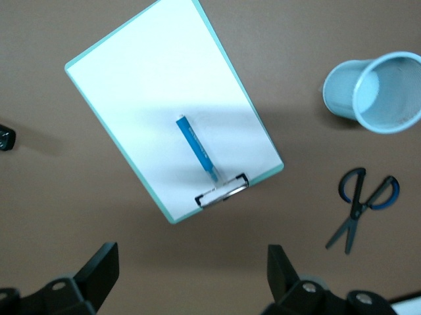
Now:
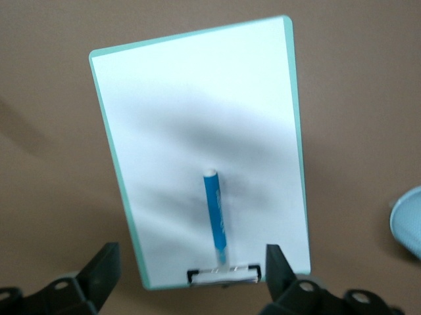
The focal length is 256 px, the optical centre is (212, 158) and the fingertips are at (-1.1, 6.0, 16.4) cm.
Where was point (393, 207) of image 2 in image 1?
[322, 90]
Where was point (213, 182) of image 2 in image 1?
[183, 123]
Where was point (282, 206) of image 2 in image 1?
[241, 122]
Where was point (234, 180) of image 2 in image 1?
[199, 117]
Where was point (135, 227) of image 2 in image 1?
[145, 179]
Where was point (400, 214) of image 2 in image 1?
[328, 94]
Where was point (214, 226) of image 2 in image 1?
[198, 155]
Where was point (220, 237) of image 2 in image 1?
[205, 161]
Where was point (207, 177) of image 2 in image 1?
[178, 120]
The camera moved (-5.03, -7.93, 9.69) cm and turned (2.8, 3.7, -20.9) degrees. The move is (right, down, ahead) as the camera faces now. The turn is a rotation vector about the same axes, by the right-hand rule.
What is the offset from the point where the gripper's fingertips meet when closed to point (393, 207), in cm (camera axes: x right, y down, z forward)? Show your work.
Same point in image 1: (322, 90)
Lens distortion: small
Corrected for the turn = (322, 90) rotated by (-2.8, -3.7, 20.9) degrees = (317, 144)
Disparity in x = 317 - 393 = -76 px
Pixels from centre = 317 - 212 = 105 px
Depth = (focal length * move right - pixels from centre * move ahead) / disparity = (256 * (-5.03) - 105 * 9.69) / (-76) = (-1287.68 - 1017.45) / (-76) = -2305.13 / (-76) = 30.3 cm
Right of the camera ≈ 21.8 cm
Down from the camera ≈ 5.9 cm
Offset = (right, down, depth) - fingertips = (21.8, 5.9, 30.3) - (-1.1, 6.0, 16.4) = (22.9, -0.1, 13.9) cm
Between the fingers? no
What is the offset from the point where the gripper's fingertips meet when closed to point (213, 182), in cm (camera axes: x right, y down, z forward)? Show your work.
Same point in image 1: (183, 123)
Lens distortion: small
Corrected for the turn = (183, 123) rotated by (-2.8, -3.7, 20.9) degrees = (179, 124)
Disparity in y = 124 - 182 = -58 px
Pixels from centre = 124 - 158 = -34 px
Depth = (focal length * move down - pixels from centre * move ahead) / disparity = (256 * (-7.93) - (-34) * 9.69) / (-58) = (-2030.08 - (-329.46)) / (-58) = -1700.62 / (-58) = 29.3 cm
Right of the camera = (x - centre x) * depth / focal length = (213 - 212) * 29.3 / 256 = 0.1 cm
Down from the camera = (y - centre y) * depth / focal length = (182 - 158) * 29.3 / 256 = 2.7 cm
Offset = (right, down, depth) - fingertips = (0.1, 2.7, 29.3) - (-1.1, 6.0, 16.4) = (1.2, -3.3, 12.9) cm
Between the fingers? no
